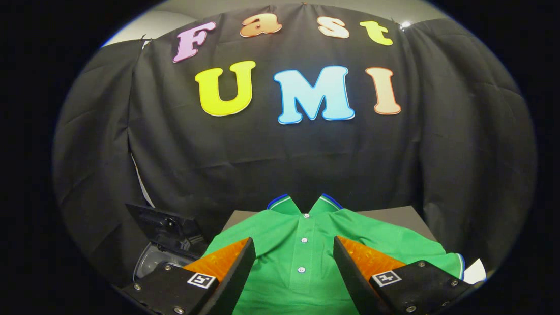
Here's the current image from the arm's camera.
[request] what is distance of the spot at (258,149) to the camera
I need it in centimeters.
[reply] Approx. 80.2 centimeters
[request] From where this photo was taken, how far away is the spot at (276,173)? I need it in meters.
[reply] Approx. 0.823 meters
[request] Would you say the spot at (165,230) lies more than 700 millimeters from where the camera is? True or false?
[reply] False
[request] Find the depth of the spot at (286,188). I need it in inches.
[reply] Approx. 32.9 inches
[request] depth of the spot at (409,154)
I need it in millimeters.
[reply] Approx. 671 millimeters
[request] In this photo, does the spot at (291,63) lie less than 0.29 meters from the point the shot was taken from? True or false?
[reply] False
